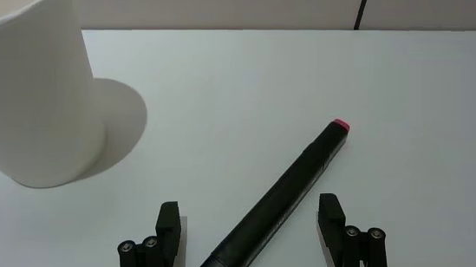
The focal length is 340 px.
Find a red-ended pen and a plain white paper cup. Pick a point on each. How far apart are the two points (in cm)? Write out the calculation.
Red-ended pen: at (230, 259), depth ≈ 16.3 cm
Plain white paper cup: at (33, 122), depth ≈ 16.4 cm
Offset in the image plane ≈ 11.6 cm
Depth offset = 16.4 - 16.3 = 0.1 cm
Total distance = √(offset in the image plane² + depth offset²) = √(11.6² + 0.1²) = 11.6 cm
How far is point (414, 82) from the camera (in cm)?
27.8
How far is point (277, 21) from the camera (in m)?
0.315
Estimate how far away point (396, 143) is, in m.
0.238
